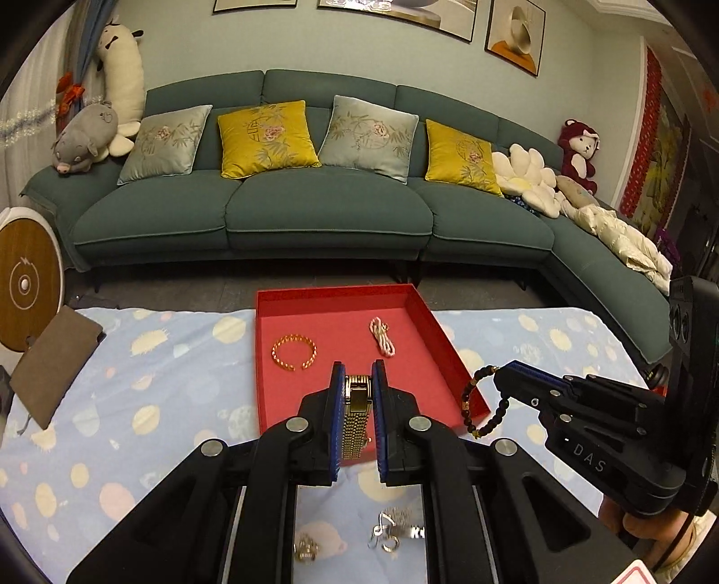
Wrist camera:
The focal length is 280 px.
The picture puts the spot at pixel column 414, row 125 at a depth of 114.7 cm.
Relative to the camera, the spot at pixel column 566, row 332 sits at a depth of 48.7 cm.
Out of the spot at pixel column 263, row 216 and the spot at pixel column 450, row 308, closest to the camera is the spot at pixel column 263, row 216.
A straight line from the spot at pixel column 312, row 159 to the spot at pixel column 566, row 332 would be 110.8 cm long.
